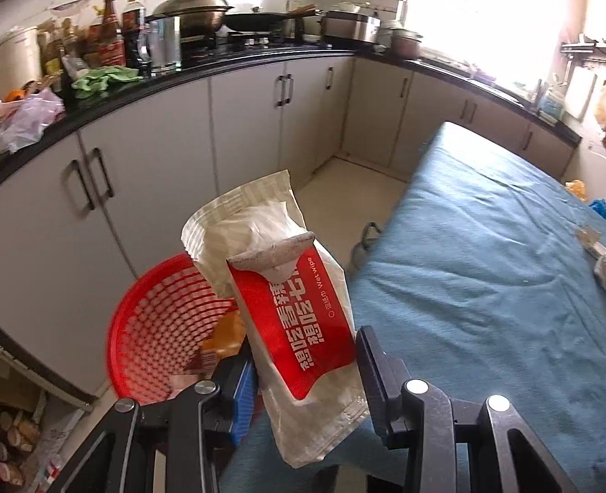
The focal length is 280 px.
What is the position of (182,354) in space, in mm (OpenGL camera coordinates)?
(-164, -143, -331)

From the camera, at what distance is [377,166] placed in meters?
1.779

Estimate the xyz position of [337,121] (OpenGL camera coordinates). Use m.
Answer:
(0.206, 0.770, -1.593)

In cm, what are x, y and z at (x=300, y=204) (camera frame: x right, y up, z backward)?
(-1.1, 21.8, -145.2)

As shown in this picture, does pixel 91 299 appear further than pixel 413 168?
No

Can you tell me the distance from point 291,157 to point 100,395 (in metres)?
1.285

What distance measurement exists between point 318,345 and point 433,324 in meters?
0.113

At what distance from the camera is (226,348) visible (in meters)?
0.297

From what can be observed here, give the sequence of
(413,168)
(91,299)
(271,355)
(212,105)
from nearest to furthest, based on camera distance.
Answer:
(271,355) → (91,299) → (212,105) → (413,168)

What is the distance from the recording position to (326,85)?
125.8 cm

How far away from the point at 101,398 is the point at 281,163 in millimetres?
1217

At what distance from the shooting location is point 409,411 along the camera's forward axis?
6.4 centimetres

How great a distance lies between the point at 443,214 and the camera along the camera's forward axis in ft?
0.894

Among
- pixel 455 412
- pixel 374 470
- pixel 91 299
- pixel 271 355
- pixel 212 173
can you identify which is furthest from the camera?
pixel 212 173

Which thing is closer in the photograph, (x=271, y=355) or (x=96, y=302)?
(x=271, y=355)

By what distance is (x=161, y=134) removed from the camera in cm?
60.1

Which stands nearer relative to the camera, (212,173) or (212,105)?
(212,105)

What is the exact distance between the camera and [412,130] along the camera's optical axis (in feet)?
4.919

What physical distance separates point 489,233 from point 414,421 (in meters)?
0.280

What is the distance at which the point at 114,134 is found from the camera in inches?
18.77

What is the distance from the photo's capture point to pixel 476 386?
5.67 inches

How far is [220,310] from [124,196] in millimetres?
454
